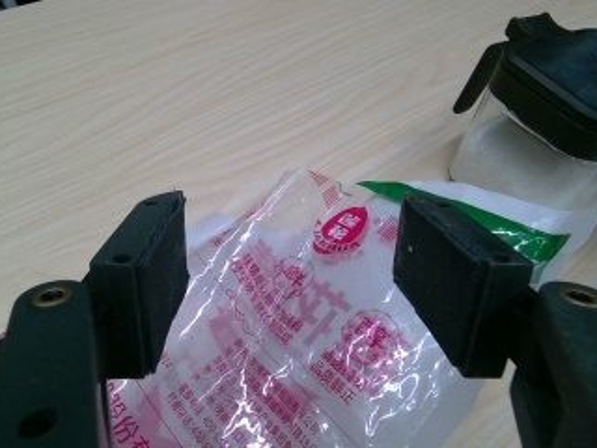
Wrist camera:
Operator: How much distance separates the camera from the bag at x=310, y=355? Tell me briefly.
Robot: I'd estimate 14.8 cm.
Operator: Could you check which is nearer to the camera, the spot at pixel x=178, y=267 or the container at x=543, y=140? Tell me briefly.
Robot: The spot at pixel x=178, y=267 is nearer the lens.
Operator: Please determine how far apart the bag at x=310, y=355 and the container at x=543, y=140 are. Tell me briefly.
Robot: About 15.2 cm, straight-line.
Operator: Estimate the distance from the camera to the spot at pixel x=131, y=66. Tell me briefly.
Robot: Estimated at 33.8 cm.
Operator: depth of the spot at pixel x=79, y=256
Tell me briefly.
Robot: Estimated at 21.5 cm.
